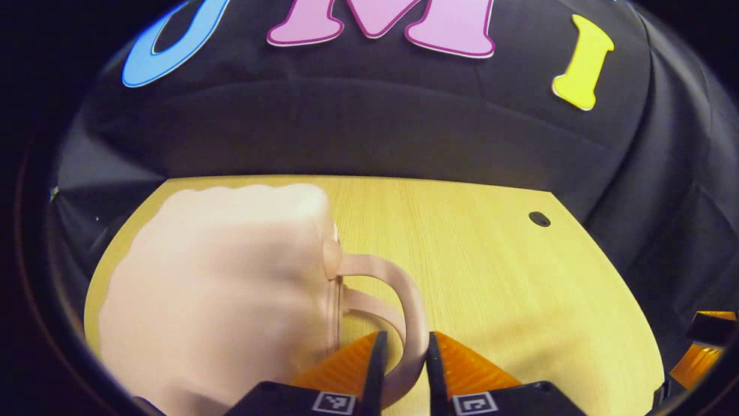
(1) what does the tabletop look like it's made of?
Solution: light wood or wood-look laminate
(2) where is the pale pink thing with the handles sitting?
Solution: It's on the left side of the table, with its handles reaching toward the gripper fingers.
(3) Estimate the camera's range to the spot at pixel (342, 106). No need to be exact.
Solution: Approx. 34 cm
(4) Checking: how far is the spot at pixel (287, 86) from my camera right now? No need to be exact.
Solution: Approx. 31 cm
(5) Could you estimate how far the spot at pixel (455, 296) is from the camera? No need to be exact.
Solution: Approx. 27 cm
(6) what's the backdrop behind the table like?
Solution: It's a dark cloth-like backdrop with big colorful letters on it.
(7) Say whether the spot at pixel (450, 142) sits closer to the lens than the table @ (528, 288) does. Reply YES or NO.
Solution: NO
